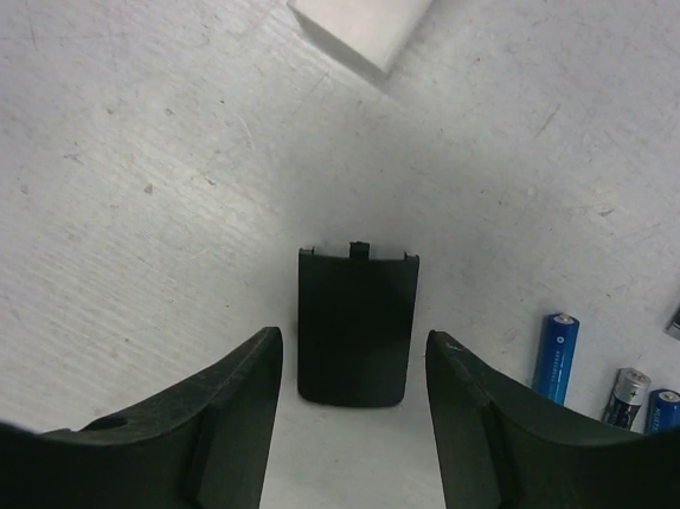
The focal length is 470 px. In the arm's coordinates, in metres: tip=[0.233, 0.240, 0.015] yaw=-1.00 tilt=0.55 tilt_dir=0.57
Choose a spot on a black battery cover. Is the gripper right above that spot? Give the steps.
Black battery cover: at (355, 320)
Going straight down, the gripper lands at: (352, 341)
Gap right in the picture ≈ 0.002 m
Gap up in the picture ≈ 0.012 m
Picture right, in the arm's axes = (cos(yaw), sin(yaw)) = (cos(-1.00), sin(-1.00)) = (0.540, -0.841)
Picture up, in the arm's axes = (-sin(yaw), cos(yaw)) = (0.841, 0.540)
Move = gap right × picture right + gap up × picture up = 0.002 × (0.540, -0.841) + 0.012 × (0.841, 0.540) = (0.011, 0.005) m
New position = tip + move = (0.233, 0.240) + (0.011, 0.005) = (0.244, 0.245) m
Length of the move = √(0.011² + 0.005²) = 0.012 m
Lined up (within 0.02 m)? 0.012 < 0.02, so yes
